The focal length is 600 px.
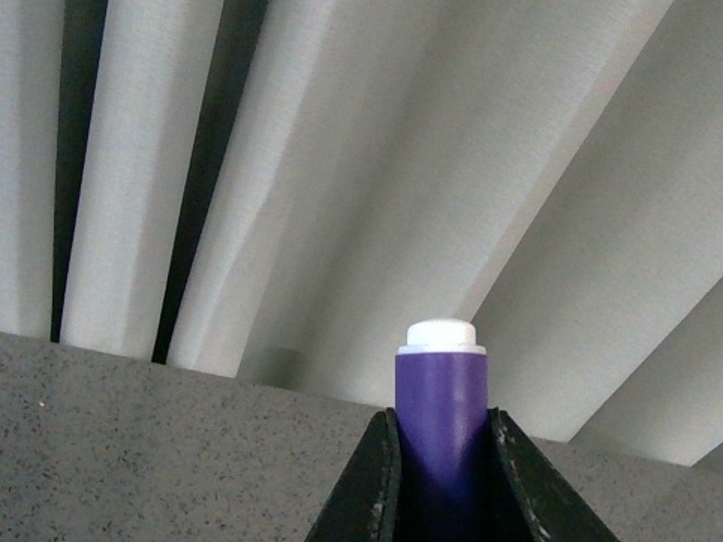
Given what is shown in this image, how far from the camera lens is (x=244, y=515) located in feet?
0.976

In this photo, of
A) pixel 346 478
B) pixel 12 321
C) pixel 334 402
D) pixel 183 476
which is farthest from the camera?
pixel 334 402

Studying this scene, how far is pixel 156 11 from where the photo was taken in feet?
0.820

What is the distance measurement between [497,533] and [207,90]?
261mm

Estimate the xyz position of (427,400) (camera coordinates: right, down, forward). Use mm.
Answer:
(10, 19, 87)

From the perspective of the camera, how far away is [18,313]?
33.5 centimetres

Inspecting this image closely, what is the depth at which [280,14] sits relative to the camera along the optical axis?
0.855 feet

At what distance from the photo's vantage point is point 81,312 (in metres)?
0.339

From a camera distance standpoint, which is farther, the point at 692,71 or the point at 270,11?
the point at 692,71

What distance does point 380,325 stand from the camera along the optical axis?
38.6 cm

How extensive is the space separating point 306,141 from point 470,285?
12.4 cm

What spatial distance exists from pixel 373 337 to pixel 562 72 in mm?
195

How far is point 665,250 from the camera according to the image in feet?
1.158

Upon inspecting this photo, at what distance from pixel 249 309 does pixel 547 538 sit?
29.5 centimetres

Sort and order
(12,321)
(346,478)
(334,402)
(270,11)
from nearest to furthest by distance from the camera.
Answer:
(346,478) < (270,11) < (12,321) < (334,402)

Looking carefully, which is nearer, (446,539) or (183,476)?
(446,539)

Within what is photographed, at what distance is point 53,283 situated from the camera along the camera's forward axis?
13.54 inches

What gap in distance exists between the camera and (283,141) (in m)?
0.280

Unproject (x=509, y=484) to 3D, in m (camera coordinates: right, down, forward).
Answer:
(0.019, 0.028, 0.075)

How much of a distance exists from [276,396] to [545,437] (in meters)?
0.214

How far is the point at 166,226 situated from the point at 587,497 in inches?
13.26

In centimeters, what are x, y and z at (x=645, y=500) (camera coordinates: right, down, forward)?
(21.9, 17.6, 43.9)
